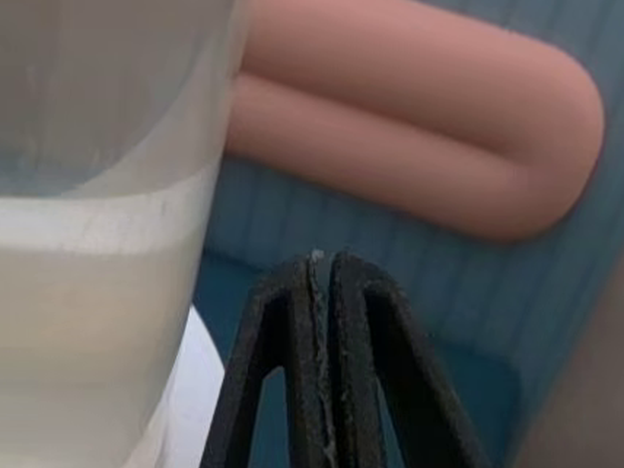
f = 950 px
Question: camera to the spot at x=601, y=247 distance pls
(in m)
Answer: 0.908 m

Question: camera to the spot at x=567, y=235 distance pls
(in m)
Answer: 0.909 m

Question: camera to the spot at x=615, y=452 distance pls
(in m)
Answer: 1.041 m

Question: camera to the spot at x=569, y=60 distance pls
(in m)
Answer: 0.829 m

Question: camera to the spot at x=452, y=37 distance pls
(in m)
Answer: 0.817 m

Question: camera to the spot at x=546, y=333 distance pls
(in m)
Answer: 0.965 m

